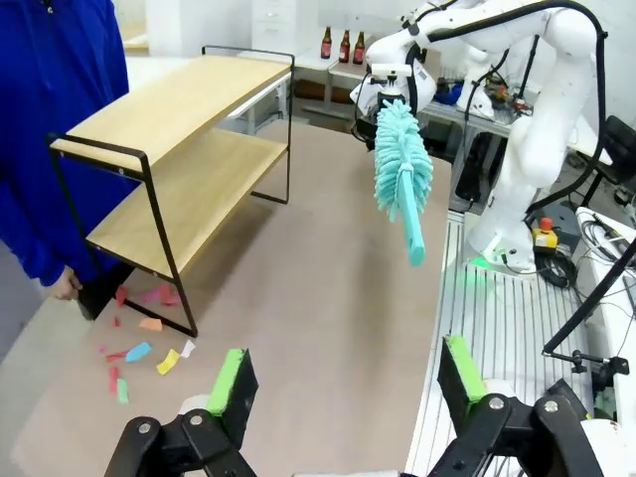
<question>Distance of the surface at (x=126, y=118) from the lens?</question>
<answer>About 0.436 metres</answer>
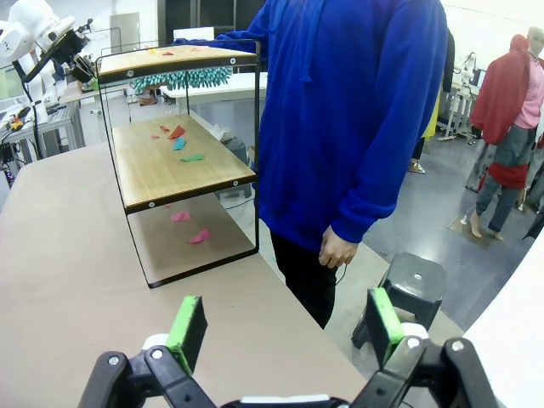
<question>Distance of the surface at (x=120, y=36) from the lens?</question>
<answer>About 4.955 metres</answer>
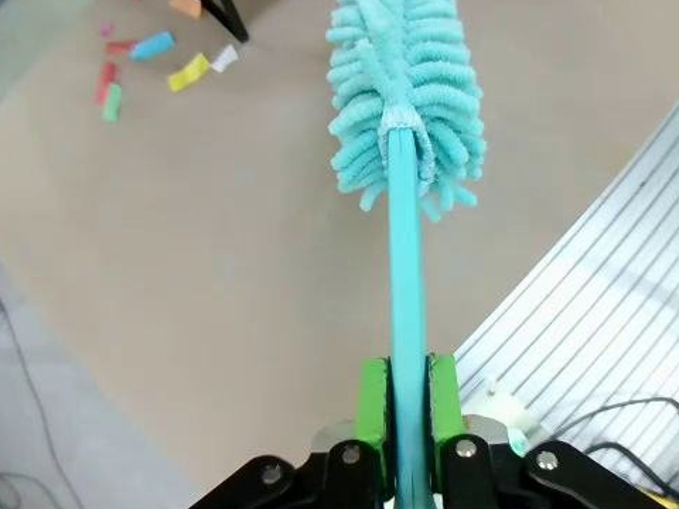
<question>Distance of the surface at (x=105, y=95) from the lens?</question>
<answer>About 0.532 metres</answer>
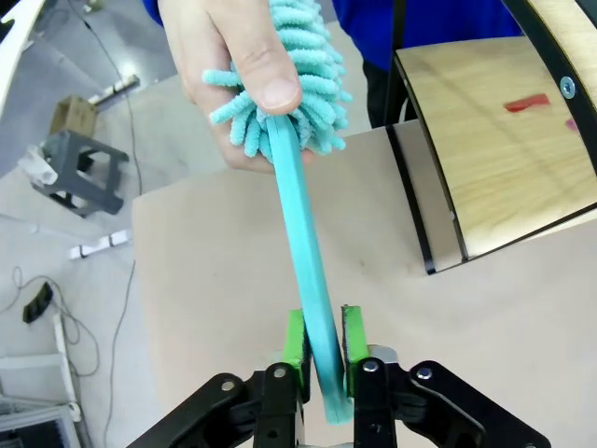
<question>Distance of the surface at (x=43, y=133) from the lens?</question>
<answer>About 1.879 metres</answer>
